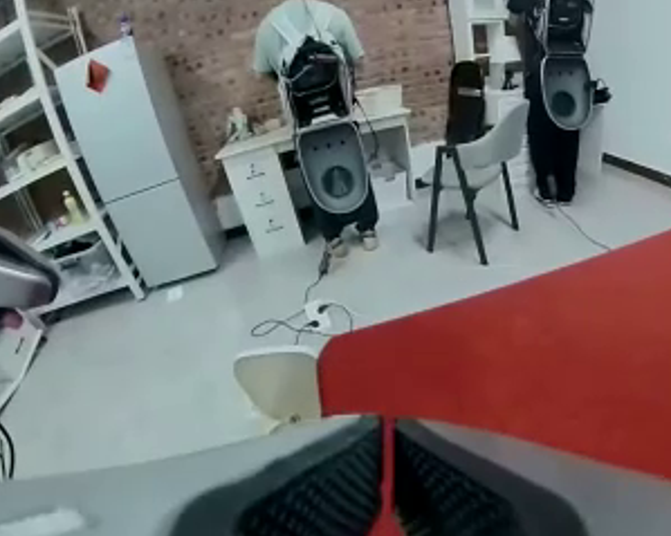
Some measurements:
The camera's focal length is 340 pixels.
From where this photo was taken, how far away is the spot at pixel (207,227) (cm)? 230.2 centimeters
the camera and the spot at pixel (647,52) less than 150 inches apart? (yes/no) Yes
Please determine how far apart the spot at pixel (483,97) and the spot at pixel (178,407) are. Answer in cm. 247.9 centimeters
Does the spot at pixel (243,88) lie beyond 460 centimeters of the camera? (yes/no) No
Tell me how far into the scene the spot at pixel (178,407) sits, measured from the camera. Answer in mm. 1374 millimeters
